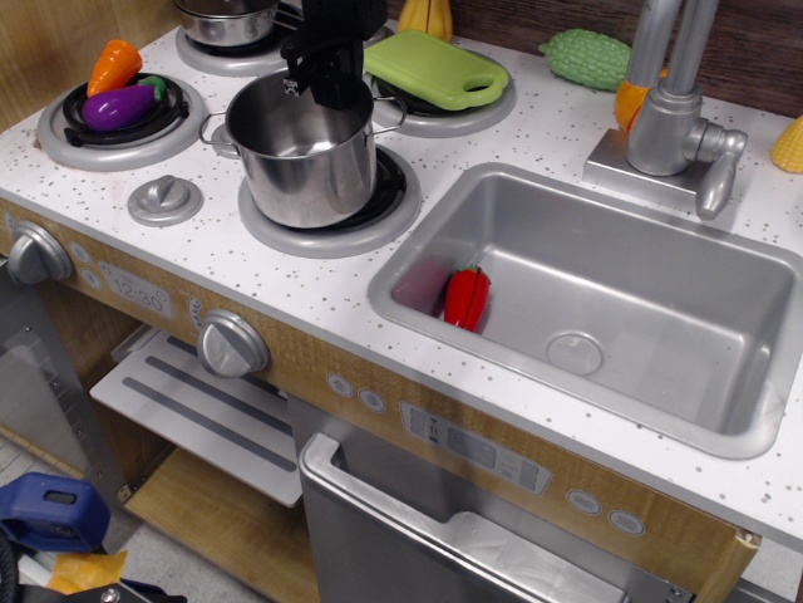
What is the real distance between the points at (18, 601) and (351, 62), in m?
0.381
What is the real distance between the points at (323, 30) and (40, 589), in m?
0.350
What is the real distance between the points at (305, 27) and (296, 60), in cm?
2.8
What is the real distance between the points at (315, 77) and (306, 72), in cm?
1.1
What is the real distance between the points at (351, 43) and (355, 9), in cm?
4.7
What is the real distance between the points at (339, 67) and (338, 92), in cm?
1.9
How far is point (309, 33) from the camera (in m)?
0.474
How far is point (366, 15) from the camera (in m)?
0.460
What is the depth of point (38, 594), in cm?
26.2
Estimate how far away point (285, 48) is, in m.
0.463
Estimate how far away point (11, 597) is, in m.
0.261
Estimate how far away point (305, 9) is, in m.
0.476
